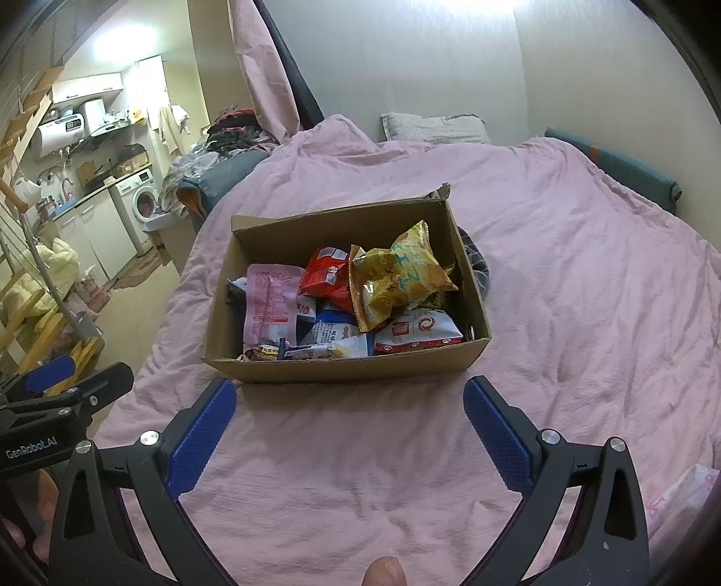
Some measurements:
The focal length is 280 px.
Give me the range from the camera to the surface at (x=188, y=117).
approximately 225.8 centimetres

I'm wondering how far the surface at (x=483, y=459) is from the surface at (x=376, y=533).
approximately 11.8 centimetres

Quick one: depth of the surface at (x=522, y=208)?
approximately 55.3 centimetres

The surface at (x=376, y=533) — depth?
approximately 17.1 centimetres

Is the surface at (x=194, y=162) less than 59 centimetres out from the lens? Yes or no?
no

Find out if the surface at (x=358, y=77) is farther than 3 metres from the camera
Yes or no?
no

